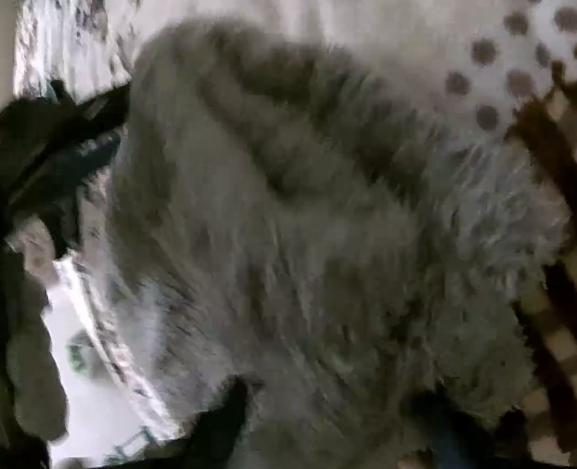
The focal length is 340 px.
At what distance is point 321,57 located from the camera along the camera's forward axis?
0.155 m

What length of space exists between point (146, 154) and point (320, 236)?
10.3 cm

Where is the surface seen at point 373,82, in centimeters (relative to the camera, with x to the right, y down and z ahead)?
(3.5, -7.0, 13.9)

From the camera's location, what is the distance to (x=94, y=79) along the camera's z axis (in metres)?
0.358

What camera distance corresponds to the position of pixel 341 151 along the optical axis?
0.468 feet

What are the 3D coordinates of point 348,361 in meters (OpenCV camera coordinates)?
(0.024, 0.051, 0.128)

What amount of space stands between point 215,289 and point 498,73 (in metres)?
0.150

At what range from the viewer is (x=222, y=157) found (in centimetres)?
14.7

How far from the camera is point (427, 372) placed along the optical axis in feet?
0.394

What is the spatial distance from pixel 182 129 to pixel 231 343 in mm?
105

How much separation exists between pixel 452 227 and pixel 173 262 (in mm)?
122

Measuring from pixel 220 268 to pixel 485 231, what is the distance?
0.109m

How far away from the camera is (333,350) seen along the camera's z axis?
12.9cm

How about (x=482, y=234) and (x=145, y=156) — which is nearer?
(x=482, y=234)

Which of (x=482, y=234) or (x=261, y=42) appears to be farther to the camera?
(x=261, y=42)

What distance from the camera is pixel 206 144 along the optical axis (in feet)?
0.493

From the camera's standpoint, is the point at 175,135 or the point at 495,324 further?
the point at 175,135

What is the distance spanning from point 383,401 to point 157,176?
0.149m

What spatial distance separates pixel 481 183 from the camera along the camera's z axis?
4.45 inches

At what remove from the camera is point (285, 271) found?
0.437 ft

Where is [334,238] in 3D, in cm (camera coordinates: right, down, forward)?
(1.7, 0.1, 12.5)
